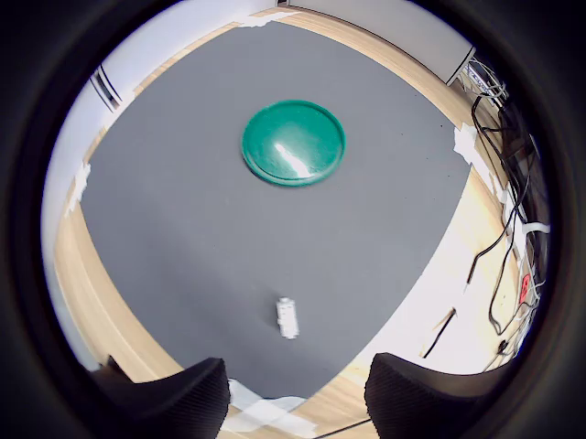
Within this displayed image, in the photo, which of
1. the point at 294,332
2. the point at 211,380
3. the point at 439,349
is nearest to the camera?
the point at 211,380

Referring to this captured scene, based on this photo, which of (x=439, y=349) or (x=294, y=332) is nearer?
(x=294, y=332)

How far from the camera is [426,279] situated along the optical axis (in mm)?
198

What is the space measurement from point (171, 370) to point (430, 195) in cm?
29.9

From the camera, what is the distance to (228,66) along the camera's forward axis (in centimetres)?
22.9

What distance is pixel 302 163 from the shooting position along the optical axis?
0.675ft

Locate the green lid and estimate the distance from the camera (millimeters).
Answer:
[293,143], 209 millimeters

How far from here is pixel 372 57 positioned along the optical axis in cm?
24.2

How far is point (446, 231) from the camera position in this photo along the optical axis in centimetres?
20.6

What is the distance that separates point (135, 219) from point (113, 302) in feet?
0.310

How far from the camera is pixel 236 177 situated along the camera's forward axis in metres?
0.204

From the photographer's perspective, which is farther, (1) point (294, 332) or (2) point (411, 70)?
(2) point (411, 70)

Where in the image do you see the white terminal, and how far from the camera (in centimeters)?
(287,317), 16.6 centimeters

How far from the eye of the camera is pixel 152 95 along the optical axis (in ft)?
0.726

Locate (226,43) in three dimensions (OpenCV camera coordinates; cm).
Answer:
(-9.6, -25.7, 24.0)

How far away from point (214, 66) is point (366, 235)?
0.837 feet

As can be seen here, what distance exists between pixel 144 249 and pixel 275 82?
206mm

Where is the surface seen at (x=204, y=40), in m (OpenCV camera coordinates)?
(-0.141, -0.289, 0.244)

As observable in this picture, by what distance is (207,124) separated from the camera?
0.699 feet
